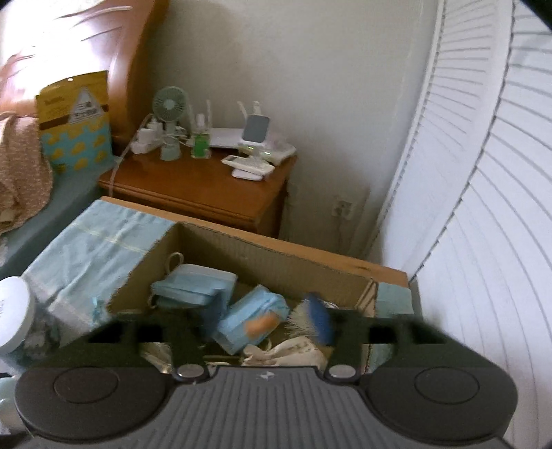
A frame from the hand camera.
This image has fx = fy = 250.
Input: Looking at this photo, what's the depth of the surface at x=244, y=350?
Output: Around 21.7 cm.
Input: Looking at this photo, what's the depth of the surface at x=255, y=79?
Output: Around 70.1 cm.
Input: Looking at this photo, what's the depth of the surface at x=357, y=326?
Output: Around 7.9 cm.
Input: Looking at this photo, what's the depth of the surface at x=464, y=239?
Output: Around 24.7 cm.
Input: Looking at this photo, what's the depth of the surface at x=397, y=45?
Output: Around 50.9 cm.
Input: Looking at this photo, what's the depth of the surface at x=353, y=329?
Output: Around 7.7 cm.
